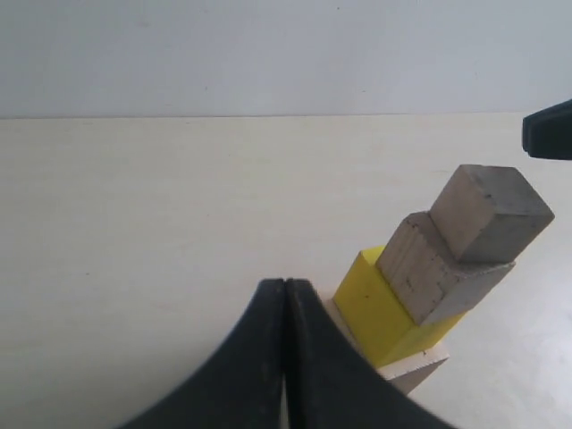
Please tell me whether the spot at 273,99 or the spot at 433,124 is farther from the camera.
spot at 433,124
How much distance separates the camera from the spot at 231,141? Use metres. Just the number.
0.589
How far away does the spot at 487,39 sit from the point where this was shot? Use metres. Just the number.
0.685
